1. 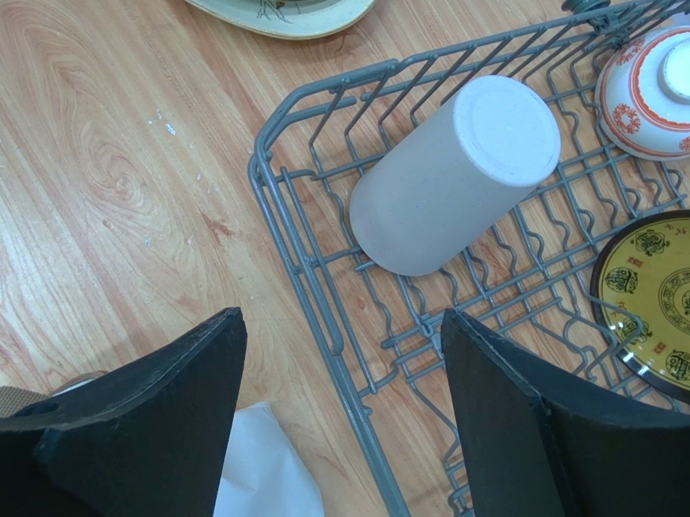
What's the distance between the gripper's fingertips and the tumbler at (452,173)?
11.8 centimeters
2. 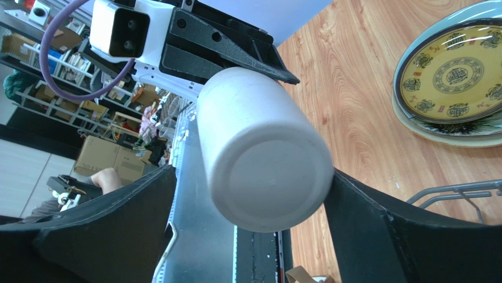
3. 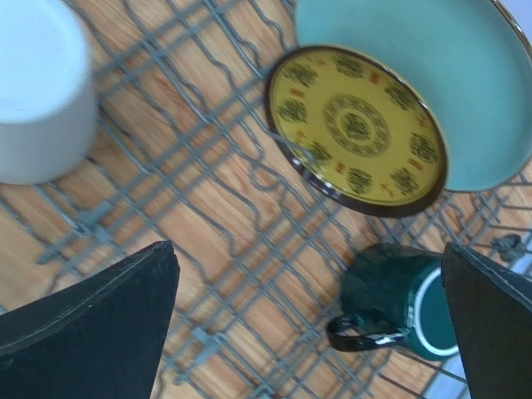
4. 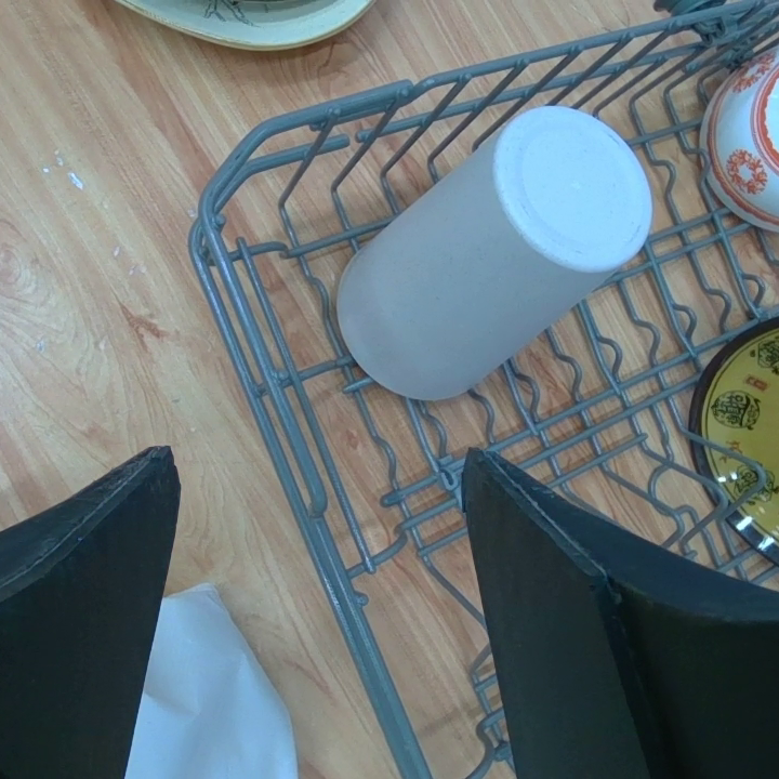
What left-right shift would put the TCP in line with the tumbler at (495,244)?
right: 5.6 centimeters
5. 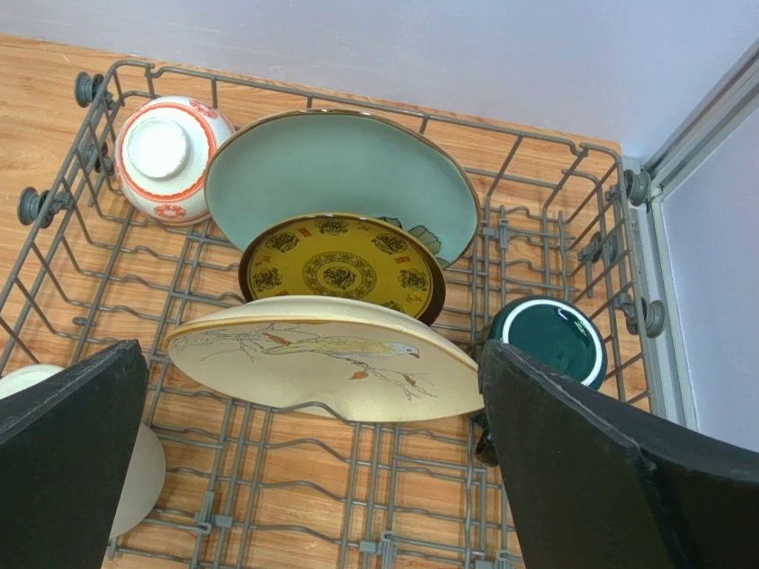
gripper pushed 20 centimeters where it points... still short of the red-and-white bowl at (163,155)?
yep
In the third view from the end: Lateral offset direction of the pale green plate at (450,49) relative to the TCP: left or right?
right
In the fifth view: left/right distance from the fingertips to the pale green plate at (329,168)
right: 0.9 centimeters
